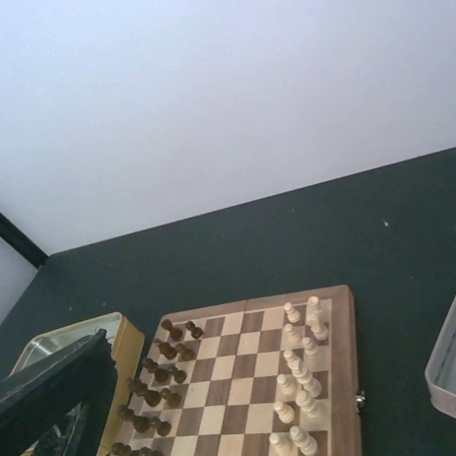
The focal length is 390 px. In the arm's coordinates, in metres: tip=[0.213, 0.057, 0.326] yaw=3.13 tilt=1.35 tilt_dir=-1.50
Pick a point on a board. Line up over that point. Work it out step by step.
Board: at (226, 416)
Where the gripper would land: below the picture
Gap right in the picture: about -0.187 m
Gap up in the picture: about 0.134 m
Picture right, in the arm's axes = (cos(yaw), sin(yaw)) = (cos(3.13), sin(3.13)) = (-1.000, 0.012)
Picture up, in the arm's axes = (-sin(yaw), cos(yaw)) = (-0.012, -1.000)
Move = gap right * picture right + gap up * picture up = -0.187 * (-1.000, 0.012) + 0.134 * (-0.012, -1.000) = (0.185, -0.136) m
New position = tip + move = (0.213, 0.057) + (0.185, -0.136) = (0.398, -0.079) m
Distance to move = sqrt(0.185^2 + (-0.136)^2) = 0.230 m
Lined up to begin with (within 0.02 m)? 0.230 >= 0.02, so no
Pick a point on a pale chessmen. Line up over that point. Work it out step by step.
Pale chessmen: at (283, 409)
Where the gripper would land: below the picture
Gap right in the picture: about -0.115 m
Gap up in the picture: about 0.127 m
Picture right, in the arm's axes = (cos(yaw), sin(yaw)) = (cos(3.13), sin(3.13)) = (-1.000, 0.012)
Picture up, in the arm's axes = (-sin(yaw), cos(yaw)) = (-0.012, -1.000)
Move = gap right * picture right + gap up * picture up = -0.115 * (-1.000, 0.012) + 0.127 * (-0.012, -1.000) = (0.113, -0.128) m
New position = tip + move = (0.213, 0.057) + (0.113, -0.128) = (0.326, -0.071) m
Distance to move = sqrt(0.113^2 + (-0.128)^2) = 0.171 m
Lined up to begin with (within 0.02 m)? 0.171 >= 0.02, so no
